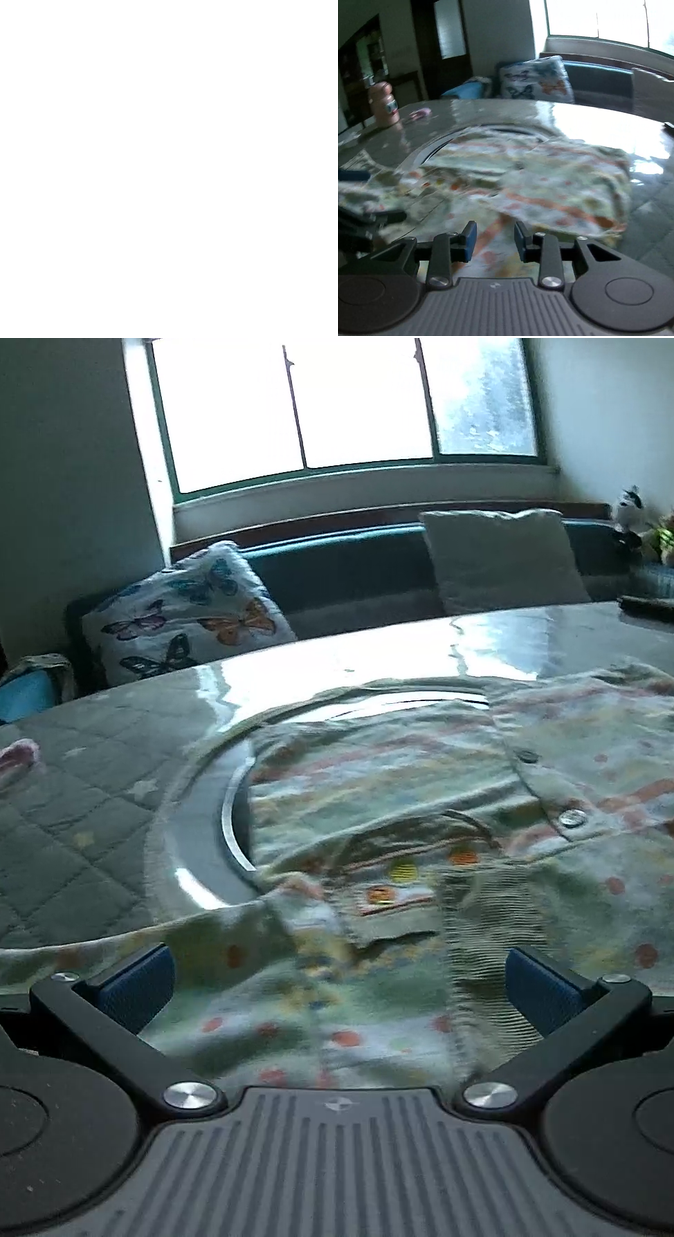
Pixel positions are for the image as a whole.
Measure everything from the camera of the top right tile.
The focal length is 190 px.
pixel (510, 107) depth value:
53.9cm.
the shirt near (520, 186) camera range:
25.1cm.
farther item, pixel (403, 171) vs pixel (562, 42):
Pixel (562, 42).
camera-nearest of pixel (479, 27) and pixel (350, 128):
Pixel (479, 27).
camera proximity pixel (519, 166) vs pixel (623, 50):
Pixel (519, 166).
